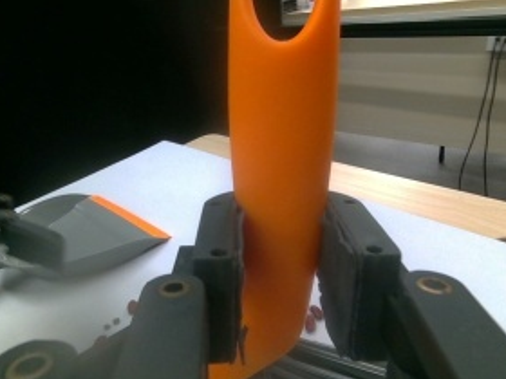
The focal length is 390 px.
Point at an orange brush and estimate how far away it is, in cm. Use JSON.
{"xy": [281, 148], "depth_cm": 8.2}
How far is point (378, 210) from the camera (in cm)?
41.6
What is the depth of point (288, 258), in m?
0.10
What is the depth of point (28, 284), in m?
0.40
